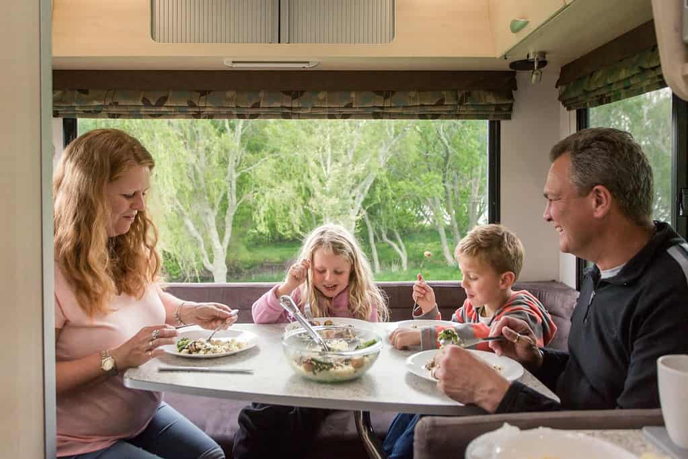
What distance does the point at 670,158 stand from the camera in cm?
244

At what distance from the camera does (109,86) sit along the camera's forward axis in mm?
3391

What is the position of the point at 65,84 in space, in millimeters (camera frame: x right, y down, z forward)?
(-1595, -832, 3381)

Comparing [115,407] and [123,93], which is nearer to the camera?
[115,407]

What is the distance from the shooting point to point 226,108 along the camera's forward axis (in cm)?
343

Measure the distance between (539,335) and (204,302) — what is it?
6.38 ft

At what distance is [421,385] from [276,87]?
235 cm

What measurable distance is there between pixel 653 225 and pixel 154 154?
2.85 metres

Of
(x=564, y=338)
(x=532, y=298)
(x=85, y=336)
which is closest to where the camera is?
(x=85, y=336)

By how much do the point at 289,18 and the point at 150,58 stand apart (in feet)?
2.43

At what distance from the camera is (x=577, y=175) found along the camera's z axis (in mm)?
1623

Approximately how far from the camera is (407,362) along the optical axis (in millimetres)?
1623

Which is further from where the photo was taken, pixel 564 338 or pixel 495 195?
pixel 495 195

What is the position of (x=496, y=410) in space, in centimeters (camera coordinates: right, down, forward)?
(34, 40, 132)

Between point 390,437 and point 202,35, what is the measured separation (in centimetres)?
212

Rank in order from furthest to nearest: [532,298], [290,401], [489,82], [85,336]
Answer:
1. [489,82]
2. [532,298]
3. [85,336]
4. [290,401]

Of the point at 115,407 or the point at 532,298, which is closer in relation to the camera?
the point at 115,407

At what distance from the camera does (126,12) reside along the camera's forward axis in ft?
9.69

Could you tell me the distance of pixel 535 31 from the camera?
2441 millimetres

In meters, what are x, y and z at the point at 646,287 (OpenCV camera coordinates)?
(0.72, 0.14, 1.41)

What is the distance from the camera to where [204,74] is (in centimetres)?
339

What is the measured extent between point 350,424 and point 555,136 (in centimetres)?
217

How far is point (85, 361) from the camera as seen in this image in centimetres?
160
